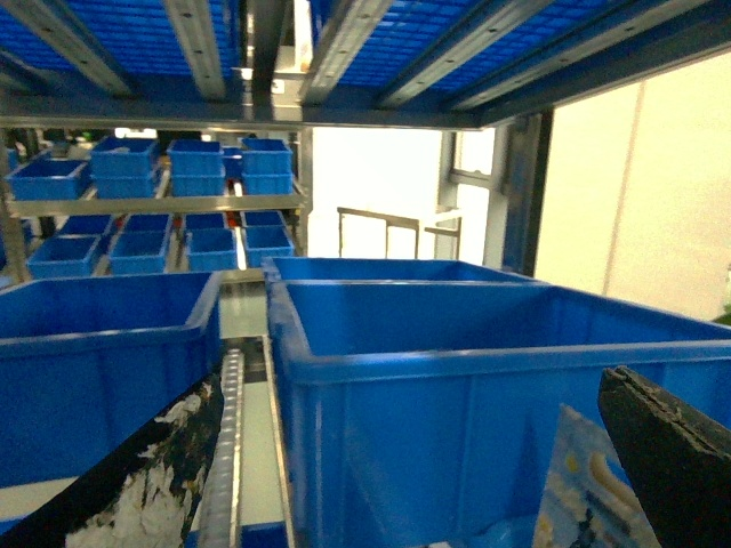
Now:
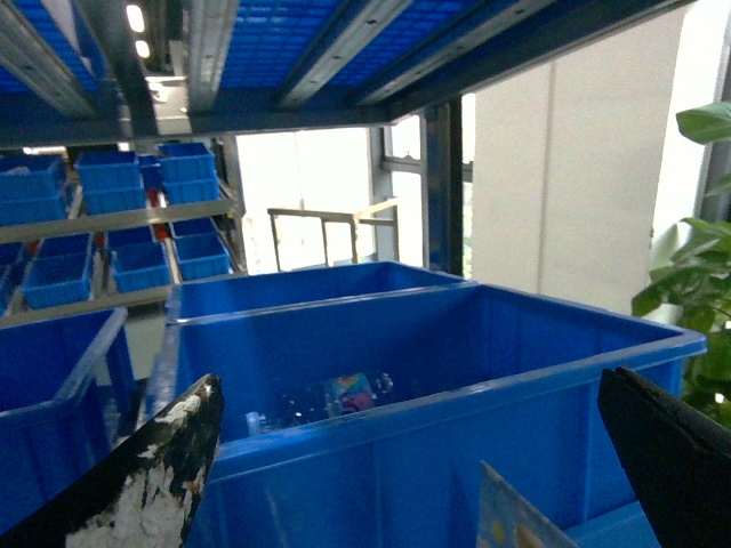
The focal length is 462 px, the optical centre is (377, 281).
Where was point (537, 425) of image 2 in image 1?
hidden
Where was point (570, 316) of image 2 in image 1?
[644, 317]
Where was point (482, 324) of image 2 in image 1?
[552, 322]
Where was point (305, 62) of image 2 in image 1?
[417, 64]
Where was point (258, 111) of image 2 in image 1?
[362, 107]
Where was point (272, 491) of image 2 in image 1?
[392, 400]
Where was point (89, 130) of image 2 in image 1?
[218, 111]
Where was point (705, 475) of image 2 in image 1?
on the gripper
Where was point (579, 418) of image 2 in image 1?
hidden
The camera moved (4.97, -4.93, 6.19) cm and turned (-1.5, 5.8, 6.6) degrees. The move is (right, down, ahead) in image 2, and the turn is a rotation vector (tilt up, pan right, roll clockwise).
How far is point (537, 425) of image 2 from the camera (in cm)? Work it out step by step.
In image 1: hidden, so can't triangulate
Depth by eye ≈ 36.1 cm
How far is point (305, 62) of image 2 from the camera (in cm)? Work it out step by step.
In image 1: (417, 64)
Lens distortion: small
Without the rotation = (417, 64) rotated by (1.5, -5.8, -6.6) degrees = (344, 49)
Parallax in x = 344 − 305 = 39 px
Pixels from centre = 344 − 377 = -33 px
Depth = (focal length × move right − pixels from centre × move ahead) / parallax = (462 × 4.97 − (-33) × 6.19) / 39 = (2296.14 − (-204.27)) / 39 = 2500.41 / 39 = 64.1 cm
